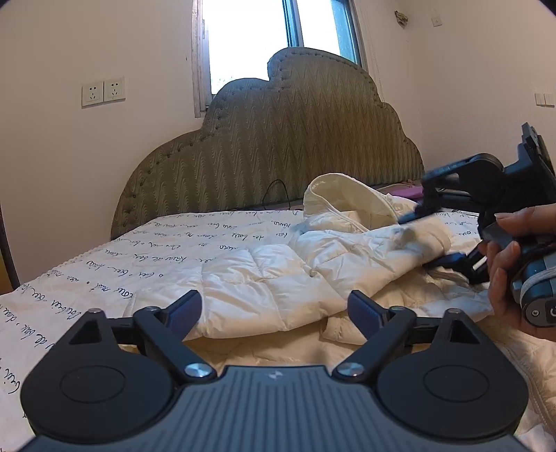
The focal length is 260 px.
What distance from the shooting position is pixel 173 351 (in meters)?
0.07

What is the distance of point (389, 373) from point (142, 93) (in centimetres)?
104.6

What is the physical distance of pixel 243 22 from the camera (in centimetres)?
97.1

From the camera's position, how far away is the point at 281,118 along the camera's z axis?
105.8cm

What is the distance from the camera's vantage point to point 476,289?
21.7 centimetres

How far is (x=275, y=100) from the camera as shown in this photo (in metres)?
1.03

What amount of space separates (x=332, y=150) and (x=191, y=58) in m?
0.80

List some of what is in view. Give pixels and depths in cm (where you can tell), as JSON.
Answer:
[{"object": "script-printed bedspread", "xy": [146, 257], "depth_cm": 43.4}, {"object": "cream quilted hooded jacket", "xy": [278, 278]}, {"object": "padded headboard", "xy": [278, 146], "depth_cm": 107.3}]

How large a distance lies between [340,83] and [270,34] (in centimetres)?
46.0

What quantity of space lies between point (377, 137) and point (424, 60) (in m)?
1.11

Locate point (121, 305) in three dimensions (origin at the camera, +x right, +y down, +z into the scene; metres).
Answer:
(-0.187, 0.091, 0.268)

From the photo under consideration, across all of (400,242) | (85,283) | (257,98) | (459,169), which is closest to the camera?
(459,169)

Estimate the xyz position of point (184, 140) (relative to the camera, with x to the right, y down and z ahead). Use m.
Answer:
(-0.328, -0.327, 0.864)

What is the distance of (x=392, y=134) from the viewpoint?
5.055ft

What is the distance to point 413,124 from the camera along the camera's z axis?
1.73 metres

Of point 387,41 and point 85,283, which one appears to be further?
point 387,41

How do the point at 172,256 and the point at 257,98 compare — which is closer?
the point at 172,256

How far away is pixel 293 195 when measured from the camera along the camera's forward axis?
1.16 metres
